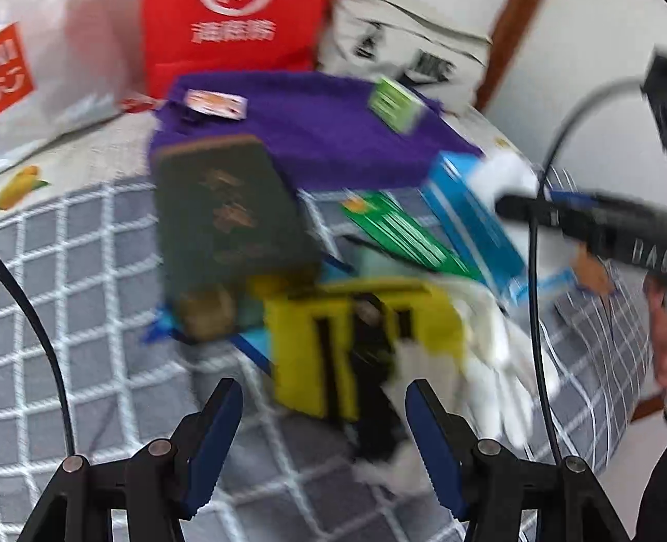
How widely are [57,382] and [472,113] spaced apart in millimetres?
750

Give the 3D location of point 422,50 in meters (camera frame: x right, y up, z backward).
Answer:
(0.140, 0.348, -0.396)

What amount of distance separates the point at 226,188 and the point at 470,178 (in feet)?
0.476

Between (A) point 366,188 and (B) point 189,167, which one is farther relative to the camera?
(A) point 366,188

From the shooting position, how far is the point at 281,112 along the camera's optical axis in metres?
0.344

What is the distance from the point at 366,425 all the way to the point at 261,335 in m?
0.085

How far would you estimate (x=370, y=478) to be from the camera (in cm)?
15.5

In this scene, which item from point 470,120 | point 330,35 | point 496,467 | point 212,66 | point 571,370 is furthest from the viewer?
point 470,120

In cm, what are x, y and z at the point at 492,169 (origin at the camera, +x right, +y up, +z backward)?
(9.5, 6.3, -16.7)

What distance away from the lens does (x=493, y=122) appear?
70.0 cm

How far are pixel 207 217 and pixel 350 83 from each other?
0.350m

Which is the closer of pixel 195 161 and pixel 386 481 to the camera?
pixel 386 481

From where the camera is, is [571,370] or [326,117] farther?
[326,117]

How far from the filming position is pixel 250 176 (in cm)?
18.2

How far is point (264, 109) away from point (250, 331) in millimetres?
274

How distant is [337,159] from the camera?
256mm

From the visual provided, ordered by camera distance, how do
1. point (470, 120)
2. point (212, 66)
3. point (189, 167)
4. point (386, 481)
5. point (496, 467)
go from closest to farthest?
point (496, 467)
point (386, 481)
point (189, 167)
point (212, 66)
point (470, 120)

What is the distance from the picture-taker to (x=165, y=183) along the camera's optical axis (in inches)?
6.53

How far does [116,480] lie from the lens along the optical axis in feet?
0.182

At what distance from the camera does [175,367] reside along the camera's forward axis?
6.28 inches

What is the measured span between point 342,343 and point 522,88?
0.792 meters

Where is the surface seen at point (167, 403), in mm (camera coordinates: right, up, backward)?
(-92, -71, -147)

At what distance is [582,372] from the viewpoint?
0.222 meters
